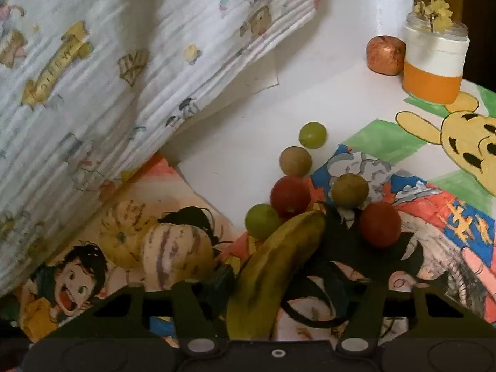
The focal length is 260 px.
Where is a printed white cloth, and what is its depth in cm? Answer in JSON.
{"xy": [107, 56], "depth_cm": 13.8}
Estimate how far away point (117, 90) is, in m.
0.161
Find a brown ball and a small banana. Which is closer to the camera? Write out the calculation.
Brown ball: at (296, 162), depth ≈ 21.2 cm
Small banana: at (262, 282), depth ≈ 13.9 cm
Comparison: 13.9 < 21.2
Answer: small banana
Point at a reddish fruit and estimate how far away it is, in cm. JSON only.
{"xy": [379, 222], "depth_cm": 16.2}
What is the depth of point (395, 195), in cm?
19.1
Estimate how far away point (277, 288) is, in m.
0.143
